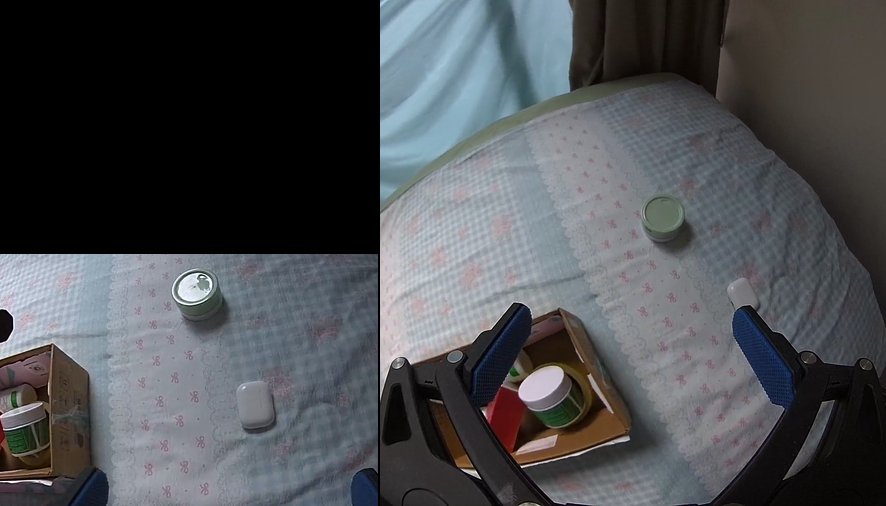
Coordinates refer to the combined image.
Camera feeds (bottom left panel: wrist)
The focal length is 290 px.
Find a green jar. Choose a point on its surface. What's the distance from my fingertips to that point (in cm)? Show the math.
Where the fingertips would meet: at (230, 468), depth: about 12.9 cm
Green jar: at (196, 294), depth: about 39.1 cm
Ahead = object depth - fingertip depth = 39.1 - 12.9 = 26.2 cm
Right of the fingertips: about -4.5 cm
Down from the fingertips: about -16.9 cm
Distance = sqrt(ahead^2 + right^2 + down^2) = sqrt(26.2^2 + (-4.5)^2 + (-16.9)^2) = 31.5 cm
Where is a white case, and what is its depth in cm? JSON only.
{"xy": [255, 404], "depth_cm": 35.8}
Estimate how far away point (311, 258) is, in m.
0.437
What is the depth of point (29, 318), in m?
0.459
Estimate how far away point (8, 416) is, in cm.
29.1
